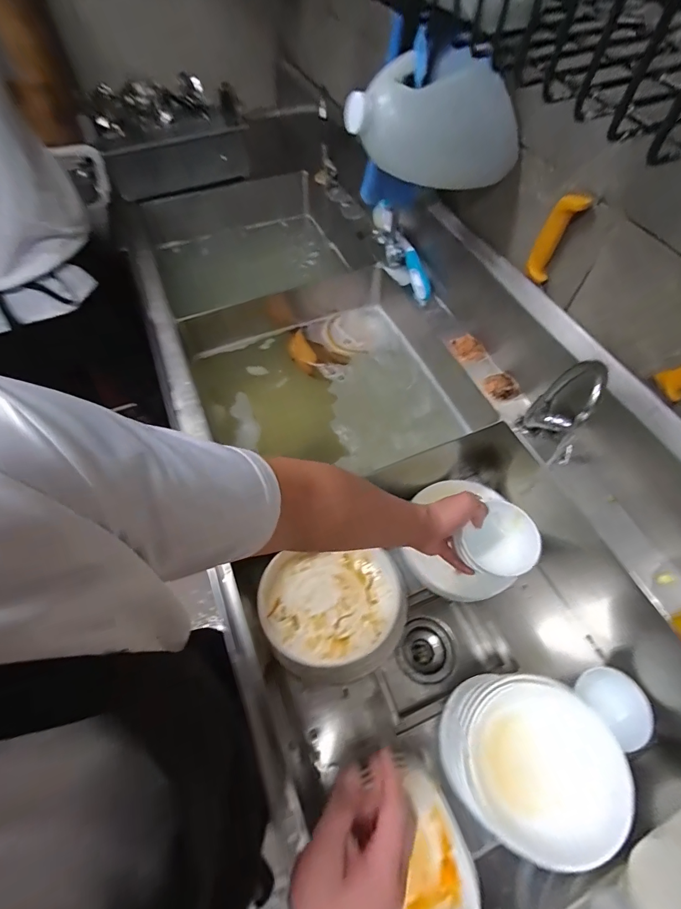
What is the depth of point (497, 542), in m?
0.544
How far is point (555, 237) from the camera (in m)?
0.591
